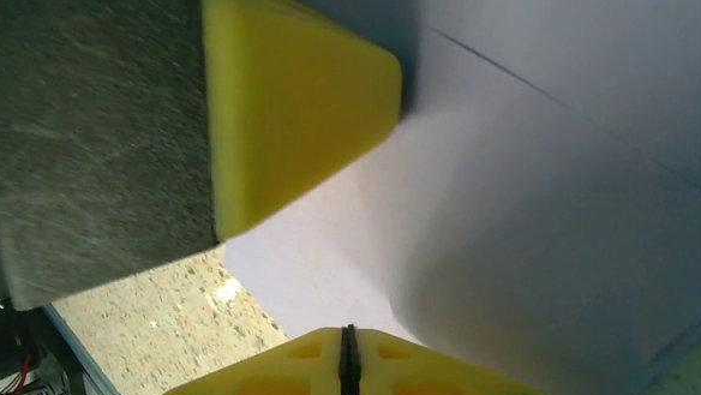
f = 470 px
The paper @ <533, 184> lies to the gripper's right.
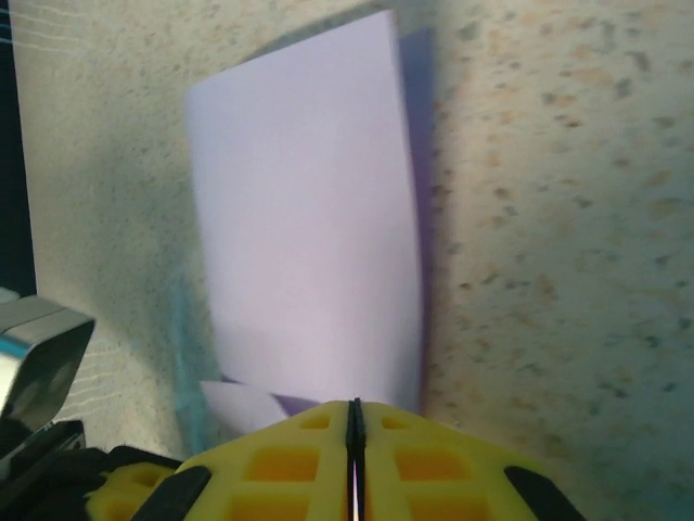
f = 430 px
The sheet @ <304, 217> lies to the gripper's left.
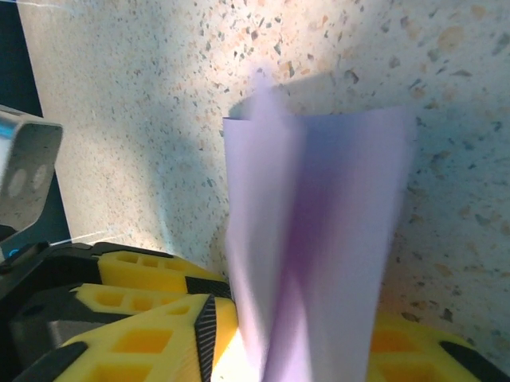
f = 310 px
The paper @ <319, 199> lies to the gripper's right.
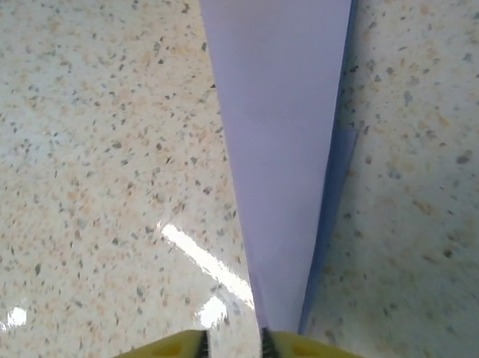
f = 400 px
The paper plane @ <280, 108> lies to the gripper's right.
